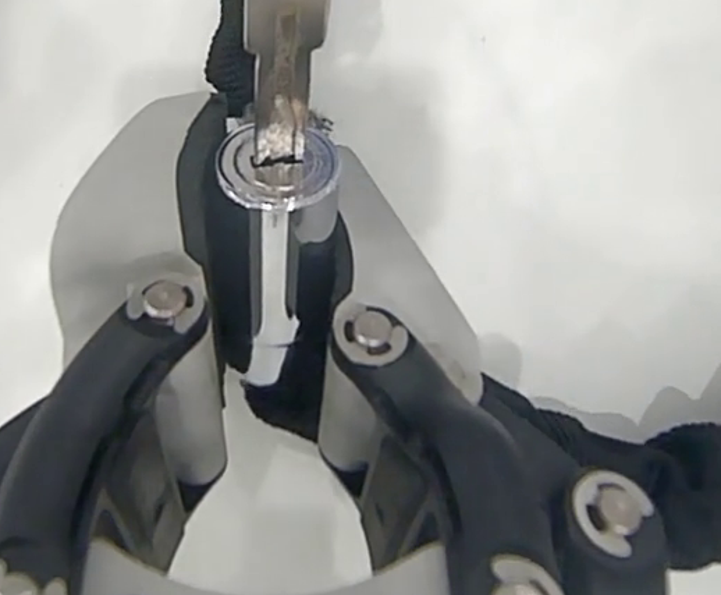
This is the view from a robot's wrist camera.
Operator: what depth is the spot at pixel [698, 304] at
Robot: About 15.1 centimeters
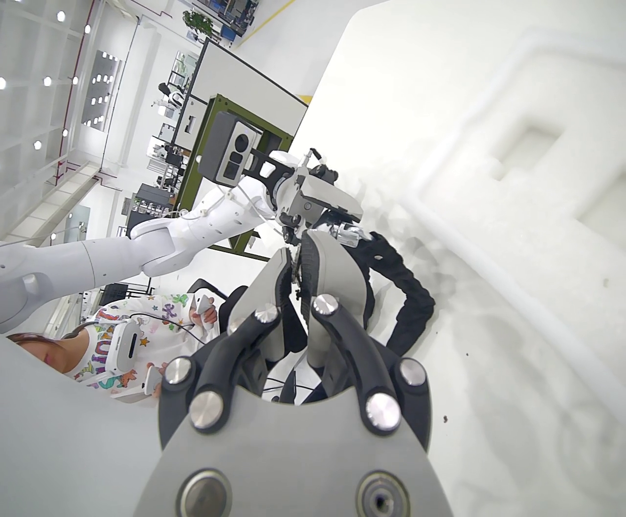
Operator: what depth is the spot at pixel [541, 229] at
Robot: About 16.8 centimeters
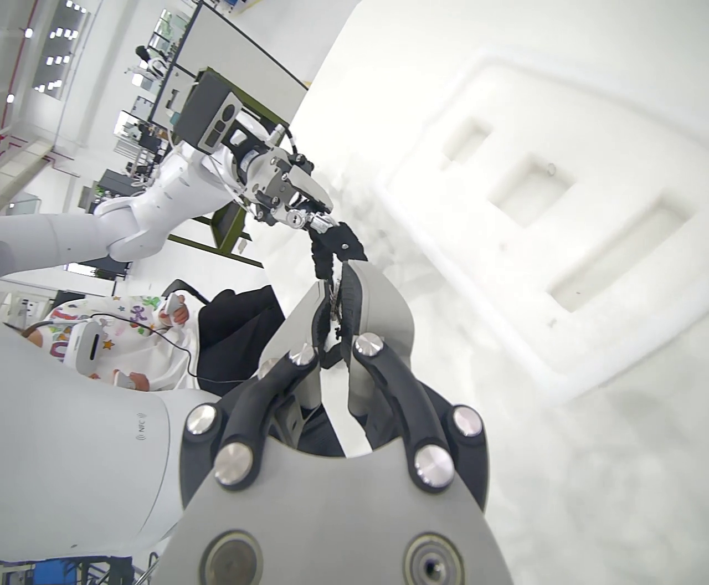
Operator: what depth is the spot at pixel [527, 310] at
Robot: About 20.2 centimeters
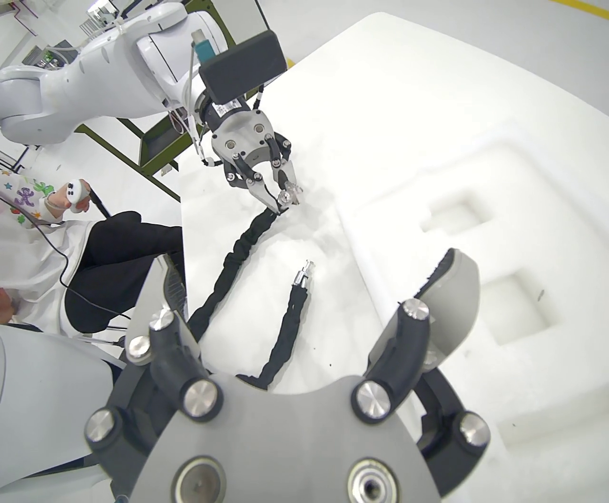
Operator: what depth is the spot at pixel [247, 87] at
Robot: About 18.4 centimeters
